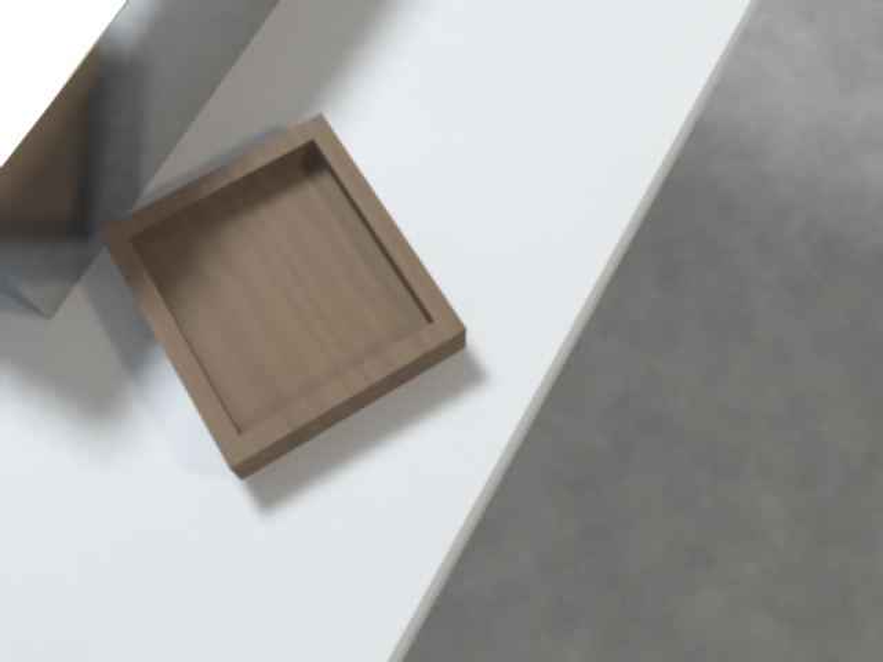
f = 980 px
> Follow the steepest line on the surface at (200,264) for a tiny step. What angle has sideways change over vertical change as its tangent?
90 deg
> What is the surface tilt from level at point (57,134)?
90 deg
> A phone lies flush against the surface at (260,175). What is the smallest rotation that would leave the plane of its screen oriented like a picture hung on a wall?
2 deg
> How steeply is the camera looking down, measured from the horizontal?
70 deg
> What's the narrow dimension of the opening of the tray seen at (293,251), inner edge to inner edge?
2.4 in
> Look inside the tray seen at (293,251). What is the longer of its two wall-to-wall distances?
2.7 in
